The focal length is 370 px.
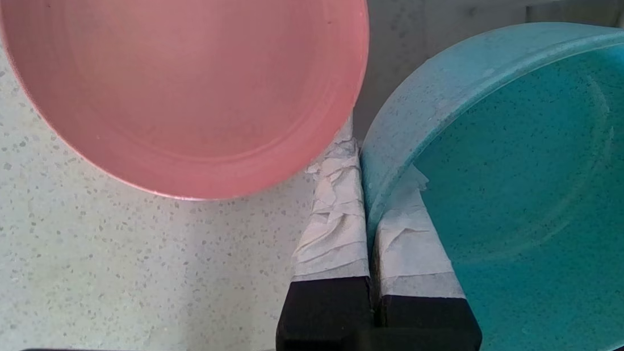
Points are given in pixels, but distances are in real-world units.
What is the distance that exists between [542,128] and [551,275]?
0.223ft

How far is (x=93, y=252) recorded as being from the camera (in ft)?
0.913

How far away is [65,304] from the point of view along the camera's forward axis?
0.289m

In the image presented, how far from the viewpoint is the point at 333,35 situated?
0.241 meters

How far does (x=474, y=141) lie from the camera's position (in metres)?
0.152

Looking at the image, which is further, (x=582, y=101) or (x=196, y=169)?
(x=196, y=169)

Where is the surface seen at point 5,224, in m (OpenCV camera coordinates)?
(-0.210, 0.033, 0.260)

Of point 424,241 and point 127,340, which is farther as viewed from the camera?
point 127,340

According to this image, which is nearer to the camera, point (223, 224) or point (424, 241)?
point (424, 241)

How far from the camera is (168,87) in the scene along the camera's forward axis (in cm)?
24.1

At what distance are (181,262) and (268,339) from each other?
0.370 ft

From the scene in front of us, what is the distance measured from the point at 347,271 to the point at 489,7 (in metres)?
0.533

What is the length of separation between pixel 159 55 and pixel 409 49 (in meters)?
0.355

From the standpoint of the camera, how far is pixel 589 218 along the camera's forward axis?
6.36 inches

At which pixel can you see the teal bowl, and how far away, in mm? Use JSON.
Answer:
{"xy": [527, 189], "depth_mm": 166}

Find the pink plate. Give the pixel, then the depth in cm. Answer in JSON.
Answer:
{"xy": [181, 76], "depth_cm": 24.1}

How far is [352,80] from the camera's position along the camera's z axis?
0.242m

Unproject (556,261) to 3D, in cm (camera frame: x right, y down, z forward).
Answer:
(11.3, 4.0, 16.5)

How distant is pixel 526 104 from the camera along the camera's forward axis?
143 millimetres
